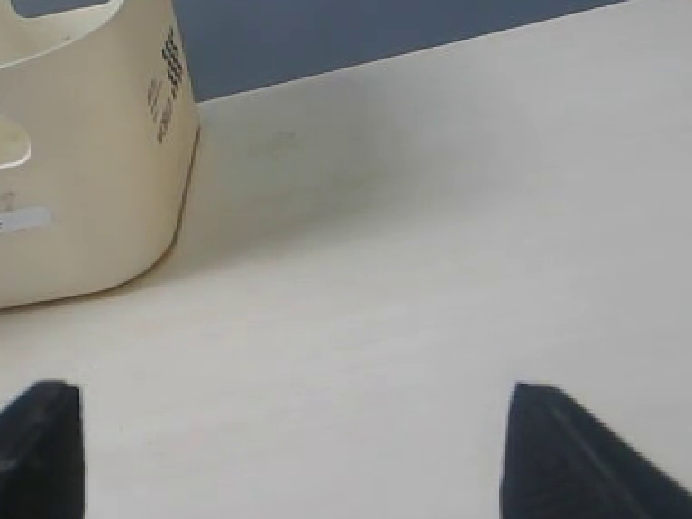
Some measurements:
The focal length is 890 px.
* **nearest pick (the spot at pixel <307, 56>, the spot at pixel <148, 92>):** The spot at pixel <148, 92>
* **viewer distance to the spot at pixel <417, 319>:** 42.0 centimetres
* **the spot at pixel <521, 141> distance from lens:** 53.4 centimetres
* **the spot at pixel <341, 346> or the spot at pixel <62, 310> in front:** The spot at pixel <341, 346>
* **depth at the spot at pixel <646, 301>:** 40.2 centimetres
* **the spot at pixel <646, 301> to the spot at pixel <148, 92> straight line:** 27.7 centimetres
